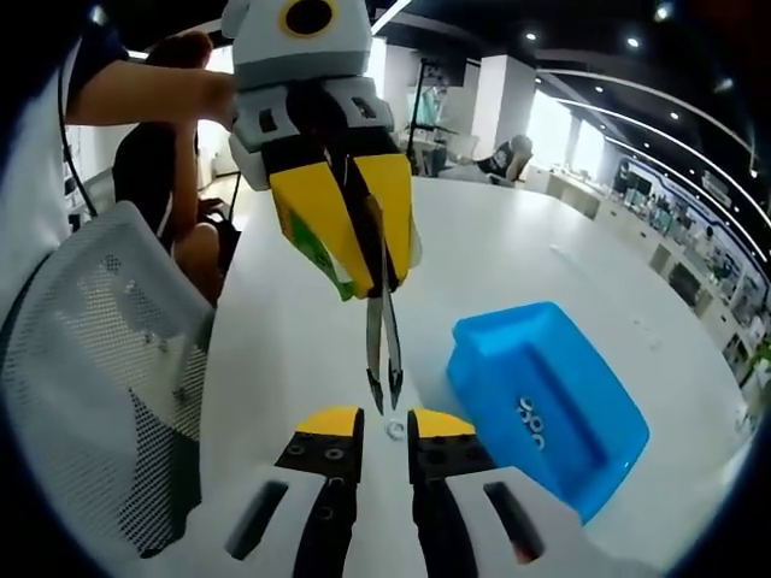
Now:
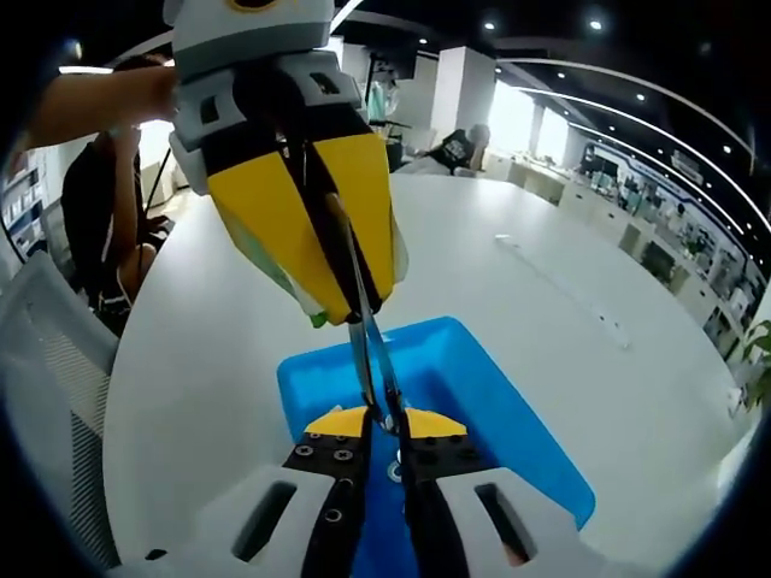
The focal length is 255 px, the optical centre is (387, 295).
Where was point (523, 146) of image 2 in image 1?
[560, 158]
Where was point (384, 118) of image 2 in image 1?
[434, 123]
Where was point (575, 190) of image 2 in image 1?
[609, 207]
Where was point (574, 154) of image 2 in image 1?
[609, 170]
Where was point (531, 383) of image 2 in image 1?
hidden
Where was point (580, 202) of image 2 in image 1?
[614, 219]
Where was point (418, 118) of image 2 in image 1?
[462, 125]
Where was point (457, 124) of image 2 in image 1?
[497, 133]
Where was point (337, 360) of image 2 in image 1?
[488, 323]
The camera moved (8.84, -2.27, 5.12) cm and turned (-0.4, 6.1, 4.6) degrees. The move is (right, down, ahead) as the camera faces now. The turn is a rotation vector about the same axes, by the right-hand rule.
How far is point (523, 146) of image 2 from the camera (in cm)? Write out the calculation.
Same point in image 1: (560, 158)
Lens distortion: too large to triangulate
Depth by eye ≈ 367.1 cm
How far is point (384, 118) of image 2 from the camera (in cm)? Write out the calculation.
Same point in image 1: (434, 123)
Lens distortion: too large to triangulate
Depth by eye ≈ 148.3 cm
